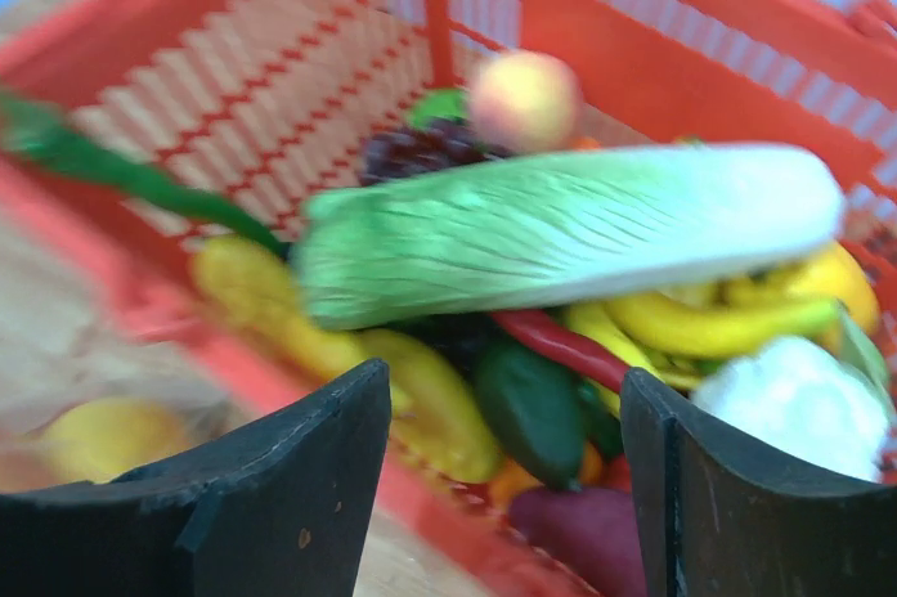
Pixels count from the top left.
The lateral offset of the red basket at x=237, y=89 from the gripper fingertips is 0.165 m left.
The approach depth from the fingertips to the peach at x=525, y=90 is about 0.266 m.
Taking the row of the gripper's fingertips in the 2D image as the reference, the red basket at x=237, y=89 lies above it.
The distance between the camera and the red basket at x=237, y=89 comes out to 0.322 m.
